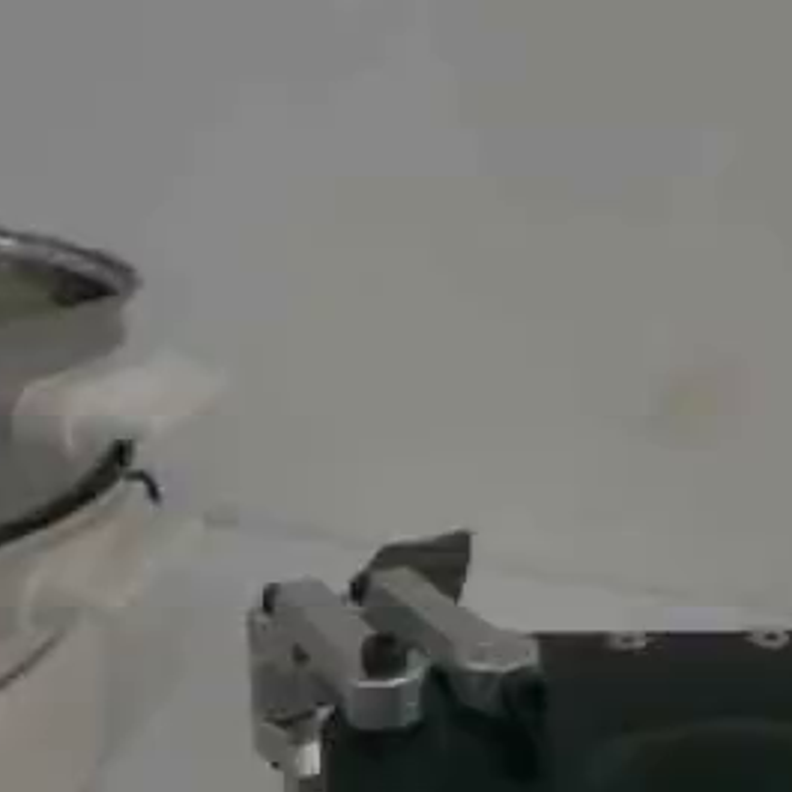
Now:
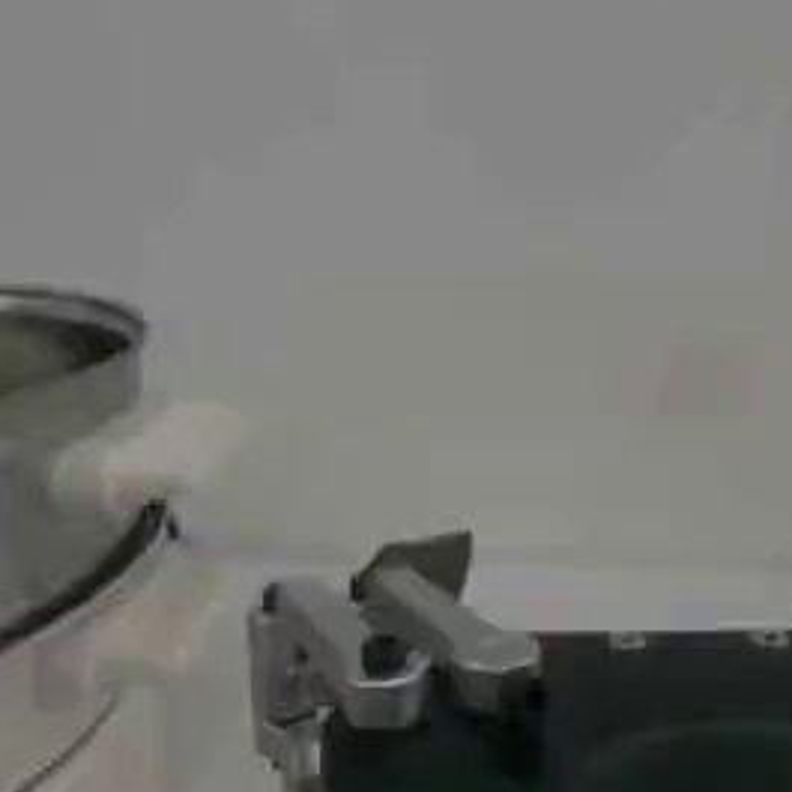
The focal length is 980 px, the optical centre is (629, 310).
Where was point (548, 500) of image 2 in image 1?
[525, 511]
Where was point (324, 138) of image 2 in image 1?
[350, 129]
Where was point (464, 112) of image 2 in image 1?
[489, 119]
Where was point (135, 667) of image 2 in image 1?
[77, 597]
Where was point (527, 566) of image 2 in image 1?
[496, 574]
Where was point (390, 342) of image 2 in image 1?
[389, 335]
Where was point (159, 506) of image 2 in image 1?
[126, 450]
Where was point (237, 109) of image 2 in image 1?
[271, 91]
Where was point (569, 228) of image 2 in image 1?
[577, 244]
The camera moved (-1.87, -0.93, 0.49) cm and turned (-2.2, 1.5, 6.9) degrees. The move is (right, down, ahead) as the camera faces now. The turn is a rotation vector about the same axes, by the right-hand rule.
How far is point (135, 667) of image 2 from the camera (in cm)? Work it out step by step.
In image 1: (77, 597)
Lens distortion: small
Corrected for the turn = (77, 597) rotated by (2.2, -1.5, -6.9) degrees = (86, 626)
Parallax in x = 86 - 135 = -49 px
Pixels from centre = 86 - 629 = -543 px
Depth = (focal length · move right - pixels from centre · move ahead) / parallax = (980 · (-1.87) - (-543) · 0.49) / (-49) = (-1832.6 - (-266.07)) / (-49) = -1566.53 / (-49) = 32.0 cm
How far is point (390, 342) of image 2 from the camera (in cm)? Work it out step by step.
In image 1: (389, 335)
Lens distortion: small
Corrected for the turn = (389, 335) rotated by (2.2, -1.5, -6.9) degrees = (364, 328)
Parallax in x = 364 - 390 = -26 px
Pixels from centre = 364 - 629 = -265 px
Depth = (focal length · move right - pixels from centre · move ahead) / parallax = (980 · (-1.87) - (-265) · 0.49) / (-26) = (-1832.6 - (-129.85)) / (-26) = -1702.75 / (-26) = 65.5 cm
